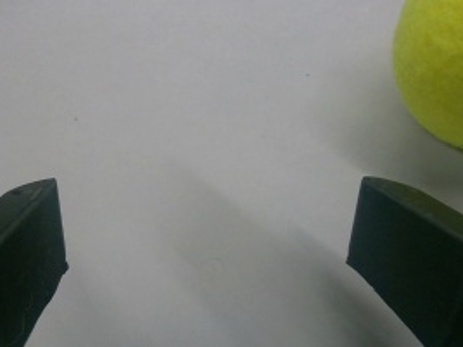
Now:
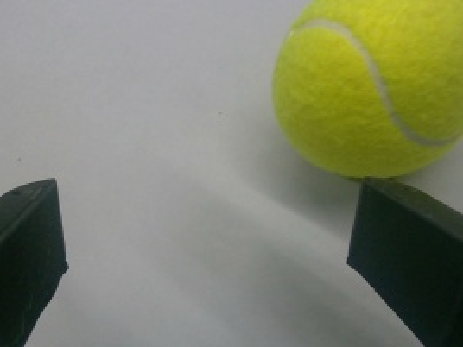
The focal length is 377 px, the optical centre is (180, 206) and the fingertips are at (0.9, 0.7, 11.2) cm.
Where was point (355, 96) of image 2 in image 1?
out of view
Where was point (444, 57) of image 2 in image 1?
out of view
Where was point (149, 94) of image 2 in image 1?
[224, 50]
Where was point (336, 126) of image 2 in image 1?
out of view
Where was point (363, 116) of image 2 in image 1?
out of view
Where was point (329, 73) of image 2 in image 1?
out of view
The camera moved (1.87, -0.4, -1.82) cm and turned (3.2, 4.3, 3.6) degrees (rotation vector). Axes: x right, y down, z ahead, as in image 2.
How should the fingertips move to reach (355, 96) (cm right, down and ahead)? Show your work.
In image 1: out of view, so can't triangulate
Depth ≈ 10.4 cm
Right of the camera = (x - centre x) · depth / focal length = (355 - 180) · 10.4 / 377 = 4.8 cm
Down from the camera = (y - centre y) · depth / focal length = (96 - 206) · 10.4 / 377 = -3.0 cm
From the fingertips = (right, down, depth) - fingertips = (4.8, -3.0, 10.4) - (0.9, 0.7, 11.2) = (3.9, -3.7, -0.8) cm
Between the fingers? no
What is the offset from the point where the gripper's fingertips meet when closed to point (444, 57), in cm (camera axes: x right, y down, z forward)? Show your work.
In image 1: out of view, so can't triangulate
Depth ≈ 9.6 cm
Right of the camera = (x - centre x) · depth / focal length = (444 - 180) · 9.6 / 377 = 6.7 cm
Down from the camera = (y - centre y) · depth / focal length = (57 - 206) · 9.6 / 377 = -3.8 cm
From the fingertips = (right, down, depth) - fingertips = (6.7, -3.8, 9.6) - (0.9, 0.7, 11.2) = (5.8, -4.5, -1.6) cm
Between the fingers? no
